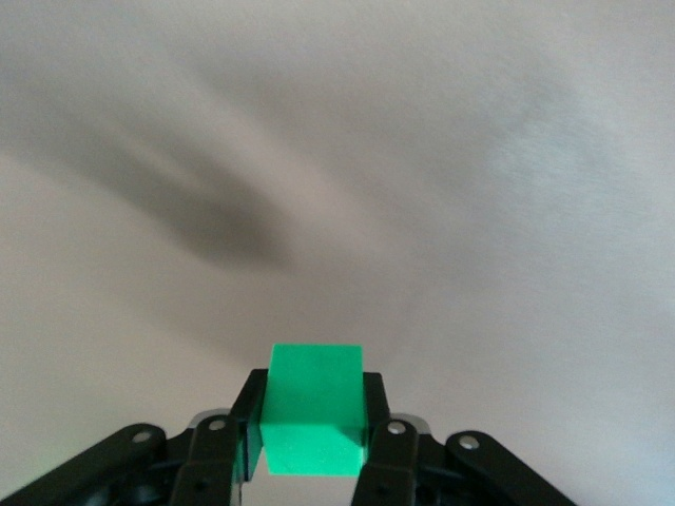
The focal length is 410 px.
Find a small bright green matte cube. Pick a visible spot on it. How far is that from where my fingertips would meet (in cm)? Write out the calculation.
Where the fingertips would meet: at (315, 411), depth ≈ 16.4 cm
Small bright green matte cube: at (312, 421), depth ≈ 12.2 cm
Forward = object depth − fingertip depth = 12.2 − 16.4 = -4.2 cm
Right of the fingertips ≈ 0.2 cm
Down from the fingertips ≈ -1.3 cm
Straight-line distance = √(forward² + right² + down²) = √((-4.2)² + 0.2² + (-1.3)²) = 4.4 cm
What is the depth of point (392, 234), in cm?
19.8
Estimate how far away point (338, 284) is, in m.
0.217
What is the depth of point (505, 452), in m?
0.105
